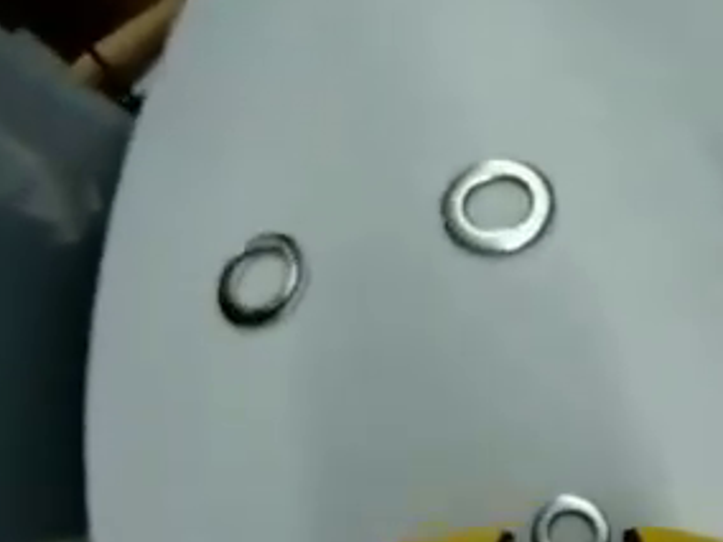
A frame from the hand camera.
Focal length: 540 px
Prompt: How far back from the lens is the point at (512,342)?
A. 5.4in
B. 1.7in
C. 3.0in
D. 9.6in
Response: A

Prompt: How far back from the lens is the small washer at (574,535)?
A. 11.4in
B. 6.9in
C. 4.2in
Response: C

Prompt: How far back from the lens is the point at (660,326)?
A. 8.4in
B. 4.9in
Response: B

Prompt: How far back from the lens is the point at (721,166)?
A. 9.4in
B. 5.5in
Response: B

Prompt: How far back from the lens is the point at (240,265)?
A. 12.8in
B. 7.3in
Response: B

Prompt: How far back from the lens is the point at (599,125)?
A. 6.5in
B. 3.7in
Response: A

